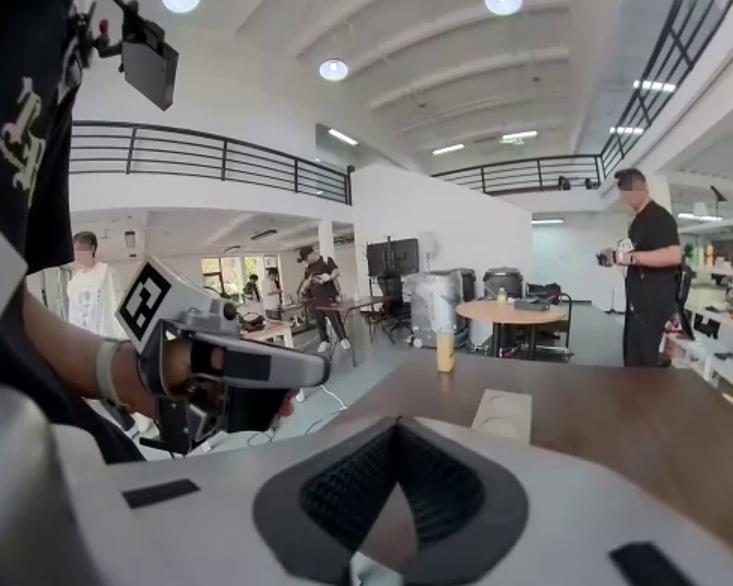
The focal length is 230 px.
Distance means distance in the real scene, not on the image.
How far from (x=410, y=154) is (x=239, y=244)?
677.7cm

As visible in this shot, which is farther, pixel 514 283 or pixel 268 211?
pixel 268 211

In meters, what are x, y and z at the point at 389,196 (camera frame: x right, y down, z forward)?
(0.487, -2.183, 4.905)

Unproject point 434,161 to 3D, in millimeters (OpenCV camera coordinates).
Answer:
(2591, -5298, 8166)

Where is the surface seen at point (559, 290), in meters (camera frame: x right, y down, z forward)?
(2.747, -0.075, 2.577)

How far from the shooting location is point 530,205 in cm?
435.3

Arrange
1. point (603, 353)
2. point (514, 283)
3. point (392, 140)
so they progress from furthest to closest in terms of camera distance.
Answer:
point (392, 140), point (514, 283), point (603, 353)

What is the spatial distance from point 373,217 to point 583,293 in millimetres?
5709

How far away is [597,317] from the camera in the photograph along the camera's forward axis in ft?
10.733

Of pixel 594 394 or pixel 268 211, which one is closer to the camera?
pixel 594 394

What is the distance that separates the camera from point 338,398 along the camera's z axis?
202.2 centimetres

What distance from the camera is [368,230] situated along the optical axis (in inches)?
209.53

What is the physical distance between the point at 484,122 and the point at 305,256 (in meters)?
7.571

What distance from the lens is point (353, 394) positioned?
2.098 meters

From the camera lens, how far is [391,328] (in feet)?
13.358

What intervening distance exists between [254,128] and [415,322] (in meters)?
4.814

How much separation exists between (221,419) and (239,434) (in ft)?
6.312

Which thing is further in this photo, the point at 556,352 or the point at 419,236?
the point at 419,236

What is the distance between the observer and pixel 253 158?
12.777ft

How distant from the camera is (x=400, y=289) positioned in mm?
4269

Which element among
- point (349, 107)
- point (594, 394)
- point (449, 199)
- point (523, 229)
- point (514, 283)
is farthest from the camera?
point (349, 107)

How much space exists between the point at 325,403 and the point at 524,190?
646.0 centimetres

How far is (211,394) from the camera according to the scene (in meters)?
0.172
